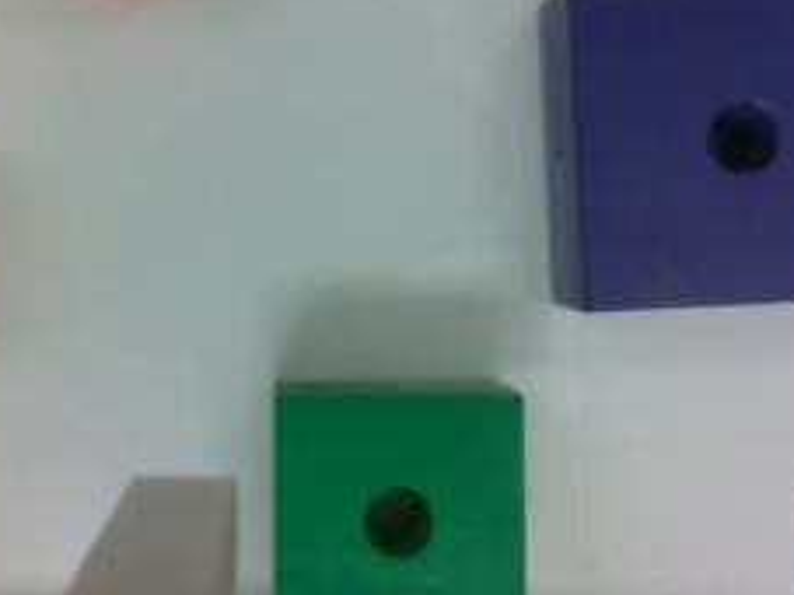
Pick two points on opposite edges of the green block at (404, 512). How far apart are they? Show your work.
Physical size ≈ 5.6 cm
Edges: (278, 512), (522, 512)
Size in pixels = 522 − 278 = 244 px
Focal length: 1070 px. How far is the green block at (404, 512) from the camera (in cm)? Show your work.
Depth = focal length × physical size / size in pixels = 1070 × 5.6 / 244 = 24.6 cm
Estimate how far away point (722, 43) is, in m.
0.25
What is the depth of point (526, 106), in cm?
27.6
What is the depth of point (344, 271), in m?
0.28
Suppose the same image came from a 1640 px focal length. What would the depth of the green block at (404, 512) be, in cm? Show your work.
Depth = focal length × physical size / size in pixels = 1640 × 5.6 / 244 = 37.6 cm
